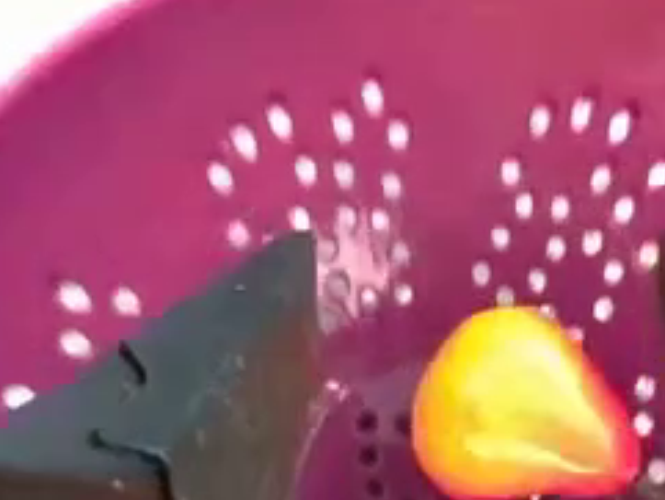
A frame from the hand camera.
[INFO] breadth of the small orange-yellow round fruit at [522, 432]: 0.03 metres
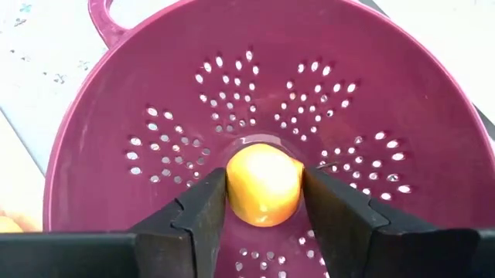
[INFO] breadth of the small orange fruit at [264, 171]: 0.03 metres
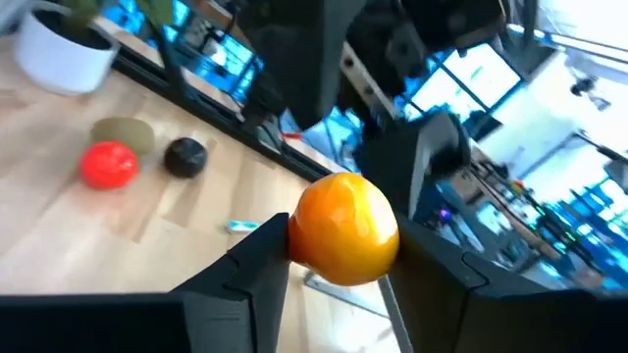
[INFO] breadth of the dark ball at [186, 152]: 0.05 metres
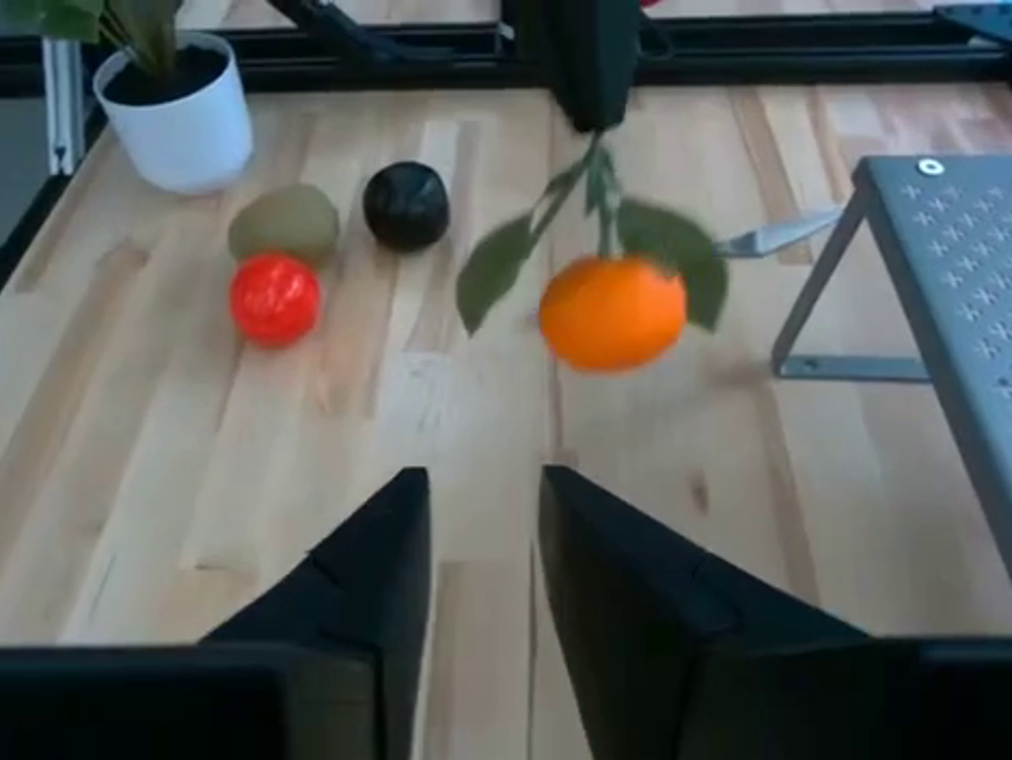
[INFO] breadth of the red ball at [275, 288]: 0.05 metres
